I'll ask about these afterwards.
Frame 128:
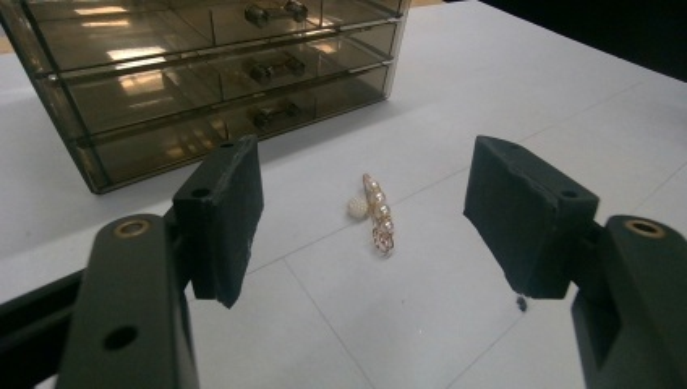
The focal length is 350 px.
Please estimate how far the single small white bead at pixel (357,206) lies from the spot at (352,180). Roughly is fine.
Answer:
About 3 centimetres
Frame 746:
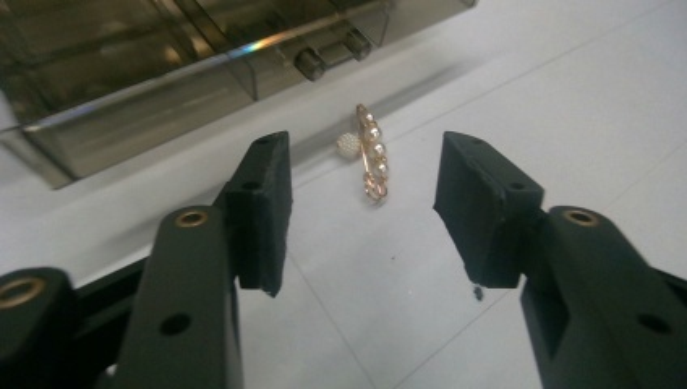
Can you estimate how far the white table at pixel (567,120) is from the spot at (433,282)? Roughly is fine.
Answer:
About 14 centimetres
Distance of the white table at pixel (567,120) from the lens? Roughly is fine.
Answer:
About 21 centimetres
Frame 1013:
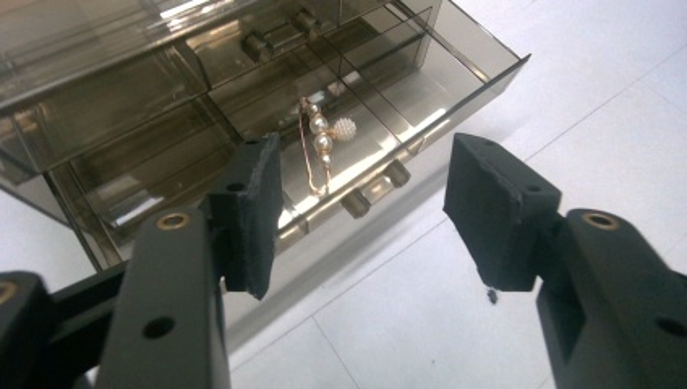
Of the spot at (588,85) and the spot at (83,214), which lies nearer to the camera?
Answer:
The spot at (83,214)
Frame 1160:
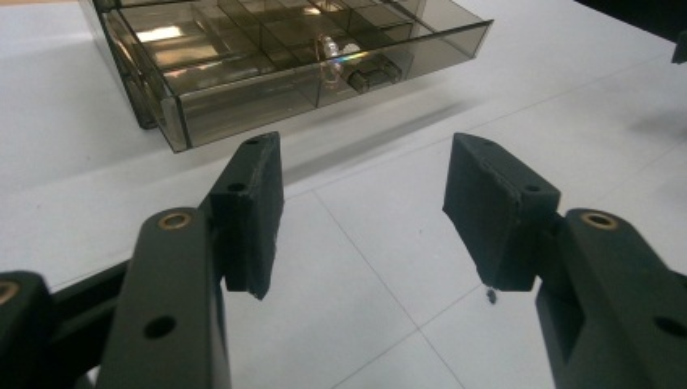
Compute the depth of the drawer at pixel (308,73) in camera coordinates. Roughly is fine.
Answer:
About 18 centimetres
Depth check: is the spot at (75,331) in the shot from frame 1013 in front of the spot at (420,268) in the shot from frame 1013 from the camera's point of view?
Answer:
Yes
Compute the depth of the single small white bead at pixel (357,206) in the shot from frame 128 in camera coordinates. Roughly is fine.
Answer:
About 20 centimetres
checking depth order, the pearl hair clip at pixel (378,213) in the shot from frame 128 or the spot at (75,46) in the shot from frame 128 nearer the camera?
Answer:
The spot at (75,46) in the shot from frame 128
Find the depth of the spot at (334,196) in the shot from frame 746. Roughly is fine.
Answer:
About 17 centimetres
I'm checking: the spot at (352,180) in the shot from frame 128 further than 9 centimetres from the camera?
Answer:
Yes
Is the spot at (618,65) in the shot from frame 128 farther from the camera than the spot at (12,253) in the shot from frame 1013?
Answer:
Yes
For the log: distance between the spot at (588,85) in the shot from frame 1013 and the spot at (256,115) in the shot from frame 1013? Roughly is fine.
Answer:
About 25 centimetres
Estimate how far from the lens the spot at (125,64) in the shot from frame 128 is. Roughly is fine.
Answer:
About 17 centimetres
